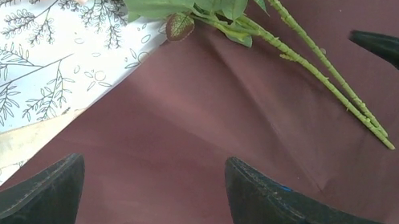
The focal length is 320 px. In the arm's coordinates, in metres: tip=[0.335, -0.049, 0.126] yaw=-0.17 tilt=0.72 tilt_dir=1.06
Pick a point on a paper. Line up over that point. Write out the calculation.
Paper: pixel (170, 194)
Going straight down, the gripper lands at: (116, 121)
Error right in the picture ≈ 0.046 m
Error up in the picture ≈ -0.068 m
Picture right, in the arm's axes = (cos(yaw), sin(yaw)) = (cos(-0.17), sin(-0.17)) = (0.986, -0.169)
Picture up, in the arm's axes = (-sin(yaw), cos(yaw)) = (0.169, 0.986)
Move = error right × picture right + error up × picture up = 0.046 × (0.986, -0.169) + (-0.068) × (0.169, 0.986) = (0.034, -0.075) m
Target = tip + move = (0.335, -0.049) + (0.034, -0.075) = (0.369, -0.124) m
Length of the move = √(0.034² + (-0.075)²) = 0.082 m
Already lined up (within 0.02 m)? 0.082 ≥ 0.02, so no
